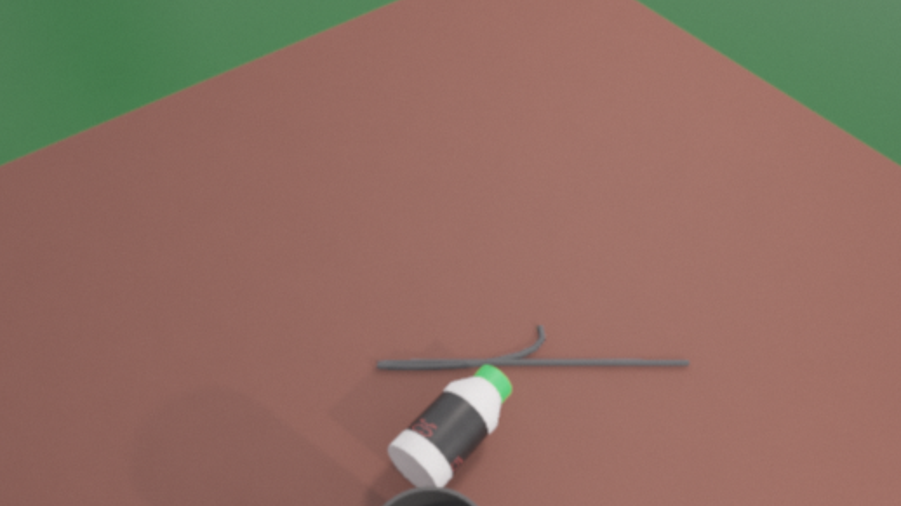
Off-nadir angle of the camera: 39°
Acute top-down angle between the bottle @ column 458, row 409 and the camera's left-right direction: 50°
